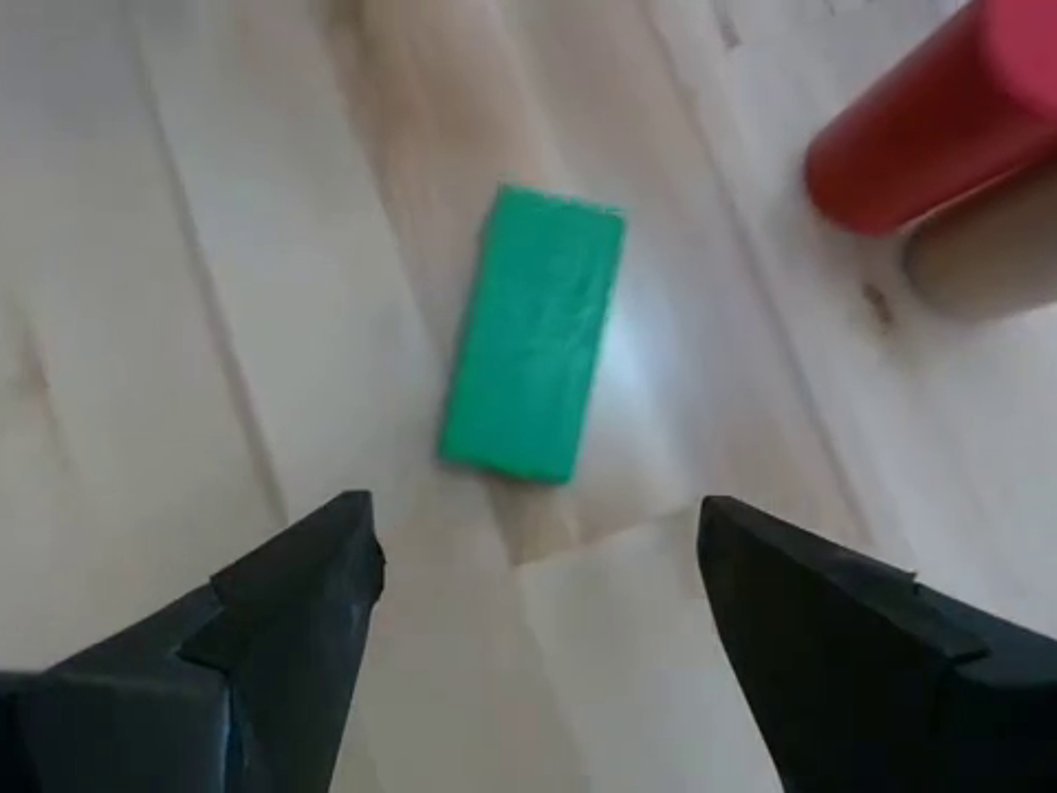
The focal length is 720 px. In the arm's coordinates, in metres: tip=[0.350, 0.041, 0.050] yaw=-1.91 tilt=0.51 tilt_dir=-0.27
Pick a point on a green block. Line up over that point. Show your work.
Green block: pixel (525, 362)
Going straight down, the gripper lands at: (533, 515)
Offset right in the image ≈ -0.003 m
Offset up in the image ≈ 0.032 m
Image right, in the arm's axes = (cos(yaw), sin(yaw)) = (cos(-1.91), sin(-1.91)) = (-0.333, -0.943)
Image up, in the arm's axes = (-sin(yaw), cos(yaw)) = (0.943, -0.333)
Move = offset right * image right + offset up * image up = -0.003 * (-0.333, -0.943) + 0.032 * (0.943, -0.333) = (0.031, -0.008) m
Target = tip + move = (0.350, 0.041) + (0.031, -0.008) = (0.381, 0.033) m
Length of the move = sqrt(0.031^2 + (-0.008)^2) = 0.032 m
Lined up before the move (within 0.02 m)? 0.032 >= 0.02, so no
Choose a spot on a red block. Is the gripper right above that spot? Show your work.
Red block: pixel (1025, 75)
Going straight down, the gripper lands at: (533, 515)
Offset right in the image ≈ 0.075 m
Offset up in the image ≈ 0.069 m
Image right, in the arm's axes = (cos(yaw), sin(yaw)) = (cos(-1.91), sin(-1.91)) = (-0.333, -0.943)
Image up, in the arm's axes = (-sin(yaw), cos(yaw)) = (0.943, -0.333)
Move = offset right * image right + offset up * image up = 0.075 * (-0.333, -0.943) + 0.069 * (0.943, -0.333) = (0.040, -0.094) m
Target = tip + move = (0.350, 0.041) + (0.040, -0.094) = (0.390, -0.053) m
Length of the move = sqrt(0.040^2 + (-0.094)^2) = 0.102 m
Lined up (within 0.02 m)? 0.102 >= 0.02, so no
